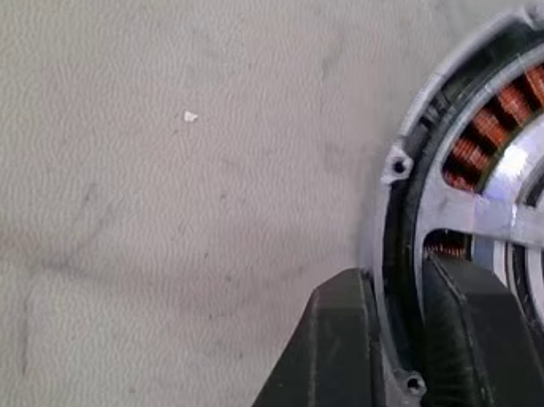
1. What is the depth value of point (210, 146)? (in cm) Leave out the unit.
11.4
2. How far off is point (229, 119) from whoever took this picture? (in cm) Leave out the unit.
11.5
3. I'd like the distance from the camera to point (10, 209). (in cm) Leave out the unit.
10.6
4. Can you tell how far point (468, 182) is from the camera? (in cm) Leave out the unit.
10.5
